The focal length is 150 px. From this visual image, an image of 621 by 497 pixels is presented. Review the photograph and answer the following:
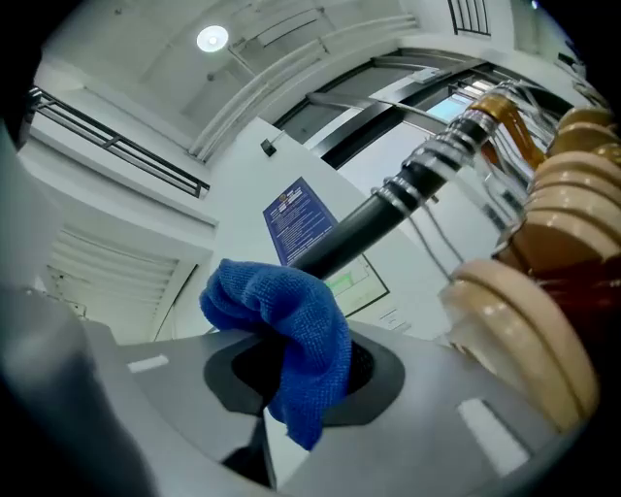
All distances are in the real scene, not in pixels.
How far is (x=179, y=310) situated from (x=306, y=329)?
2071mm

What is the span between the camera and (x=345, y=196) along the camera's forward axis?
560mm

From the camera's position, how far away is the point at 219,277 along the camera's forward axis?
0.081 m

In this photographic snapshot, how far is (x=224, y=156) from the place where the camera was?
1959 mm

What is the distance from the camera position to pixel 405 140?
0.880m

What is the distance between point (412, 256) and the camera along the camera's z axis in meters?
0.382

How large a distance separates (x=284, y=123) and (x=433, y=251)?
2.889m

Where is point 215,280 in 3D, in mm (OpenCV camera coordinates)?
(-60, 22, 83)

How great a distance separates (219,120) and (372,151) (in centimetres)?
270.2

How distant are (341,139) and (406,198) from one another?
1.284 meters

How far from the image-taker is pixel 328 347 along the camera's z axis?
0.066 metres

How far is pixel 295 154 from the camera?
838mm

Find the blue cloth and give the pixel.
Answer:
[290,346]

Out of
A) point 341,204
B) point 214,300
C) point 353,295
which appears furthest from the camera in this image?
point 341,204

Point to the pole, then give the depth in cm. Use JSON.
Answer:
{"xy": [364, 227], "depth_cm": 9.0}

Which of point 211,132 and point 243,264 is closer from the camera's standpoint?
point 243,264

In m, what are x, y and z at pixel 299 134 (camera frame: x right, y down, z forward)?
(-0.189, -1.858, 2.096)

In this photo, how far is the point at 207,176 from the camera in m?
2.153

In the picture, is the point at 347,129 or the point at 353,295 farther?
the point at 347,129
